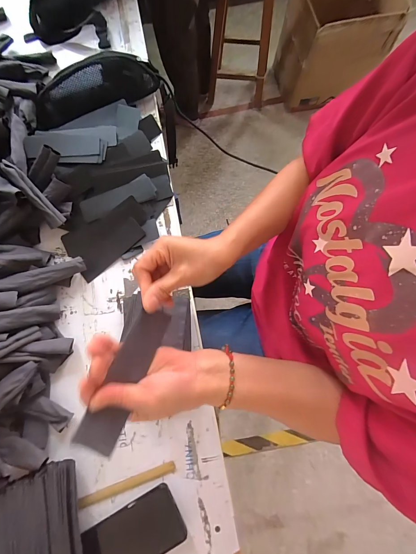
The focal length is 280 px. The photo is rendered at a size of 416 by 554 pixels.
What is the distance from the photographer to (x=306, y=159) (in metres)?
0.386

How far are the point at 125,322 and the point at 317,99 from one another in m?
1.488

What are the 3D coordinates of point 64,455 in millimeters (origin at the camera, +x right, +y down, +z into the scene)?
(-242, 295, 481)

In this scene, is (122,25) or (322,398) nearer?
(322,398)

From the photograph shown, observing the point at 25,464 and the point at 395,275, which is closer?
the point at 395,275

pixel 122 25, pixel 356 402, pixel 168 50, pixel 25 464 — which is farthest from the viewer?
pixel 168 50

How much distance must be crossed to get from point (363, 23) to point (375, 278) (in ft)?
4.458

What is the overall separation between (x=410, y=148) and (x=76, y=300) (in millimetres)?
538

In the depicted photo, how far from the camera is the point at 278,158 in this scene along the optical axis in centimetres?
141.1

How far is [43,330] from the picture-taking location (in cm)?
49.6

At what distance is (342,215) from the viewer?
0.943 ft

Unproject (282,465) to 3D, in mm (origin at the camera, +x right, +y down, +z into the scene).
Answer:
(287, 735, 1202)

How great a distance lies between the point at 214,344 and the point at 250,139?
4.104 feet

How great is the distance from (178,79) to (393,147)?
135.5 cm

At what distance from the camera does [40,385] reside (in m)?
0.471

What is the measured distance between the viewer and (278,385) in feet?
1.150

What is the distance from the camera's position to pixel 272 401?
0.343 m

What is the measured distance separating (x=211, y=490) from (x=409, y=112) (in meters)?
0.560

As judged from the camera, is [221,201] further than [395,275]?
Yes

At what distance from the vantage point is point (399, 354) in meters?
0.248

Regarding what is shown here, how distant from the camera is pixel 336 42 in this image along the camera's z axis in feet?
3.605

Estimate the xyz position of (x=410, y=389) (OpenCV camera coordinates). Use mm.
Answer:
(161, 88, 246)

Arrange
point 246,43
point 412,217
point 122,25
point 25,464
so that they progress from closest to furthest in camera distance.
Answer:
point 412,217 < point 25,464 < point 122,25 < point 246,43
